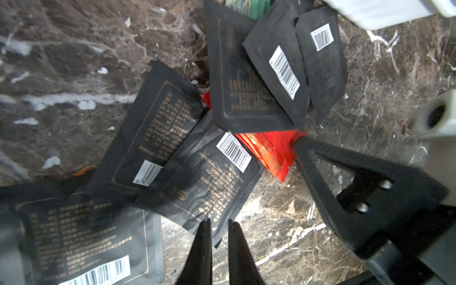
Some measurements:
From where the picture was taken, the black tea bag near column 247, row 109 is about 11.1 centimeters away.
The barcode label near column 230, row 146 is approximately 1.6 centimeters in width.
